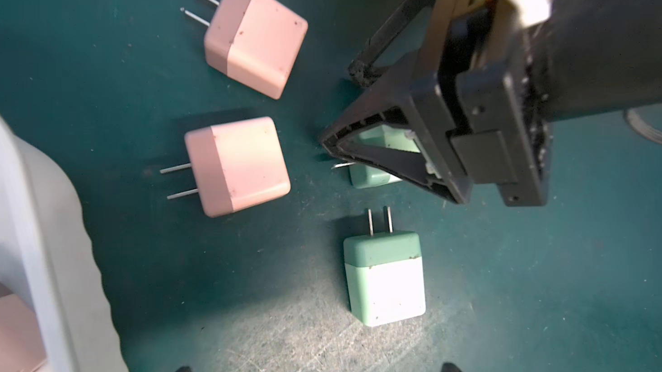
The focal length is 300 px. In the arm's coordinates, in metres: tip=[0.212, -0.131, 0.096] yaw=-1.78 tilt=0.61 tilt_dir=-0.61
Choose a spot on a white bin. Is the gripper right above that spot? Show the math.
White bin: pixel (38, 231)
Where the gripper would land: (279, 297)
Offset right in the image ≈ -0.084 m
Offset up in the image ≈ 0.039 m
Image right, in the arm's axes = (cos(yaw), sin(yaw)) = (cos(-1.78), sin(-1.78)) = (-0.208, -0.978)
Image up, in the arm's axes = (-sin(yaw), cos(yaw)) = (0.978, -0.208)
Move = offset right × image right + offset up × image up = -0.084 × (-0.208, -0.978) + 0.039 × (0.978, -0.208) = (0.056, 0.074) m
New position = tip + move = (0.212, -0.131) + (0.056, 0.074) = (0.268, -0.057) m
Distance to move = √(0.056² + 0.074²) = 0.093 m
Lined up (within 0.02 m)? 0.093 ≥ 0.02, so no
